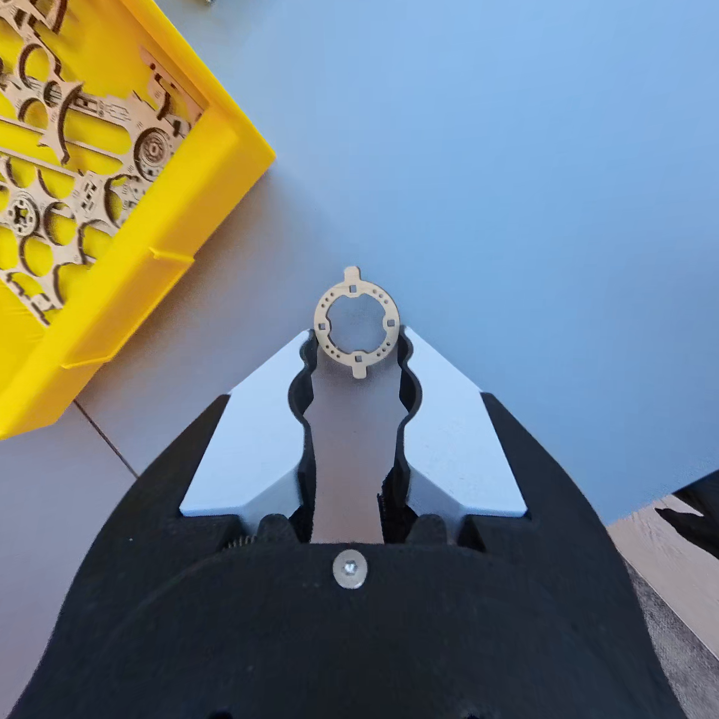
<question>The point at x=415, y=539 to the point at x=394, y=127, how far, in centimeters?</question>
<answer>Approx. 16.6 cm.</answer>
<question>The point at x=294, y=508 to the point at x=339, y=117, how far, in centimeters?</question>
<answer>Approx. 17.0 cm.</answer>
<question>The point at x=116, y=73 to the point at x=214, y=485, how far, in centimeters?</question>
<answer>Approx. 22.7 cm.</answer>
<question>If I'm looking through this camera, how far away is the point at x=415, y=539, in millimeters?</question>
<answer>Approx. 57 mm.</answer>
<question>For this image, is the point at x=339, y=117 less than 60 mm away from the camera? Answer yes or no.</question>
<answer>No.</answer>
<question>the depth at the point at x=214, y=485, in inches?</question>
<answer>Approx. 2.7 in.</answer>
